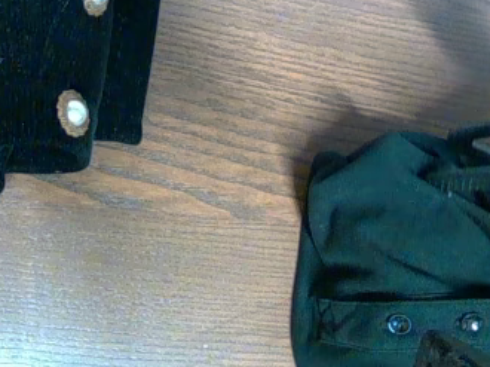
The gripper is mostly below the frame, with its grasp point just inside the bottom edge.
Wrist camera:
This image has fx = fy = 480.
In the gripper's forward direction, the gap from the tips to the dark cloth seen at (410, 254) measures seventeen centimetres.
The horizontal offset in the image from the tool tip to the dark cloth seen at (410, 254) is fourteen centimetres to the right.
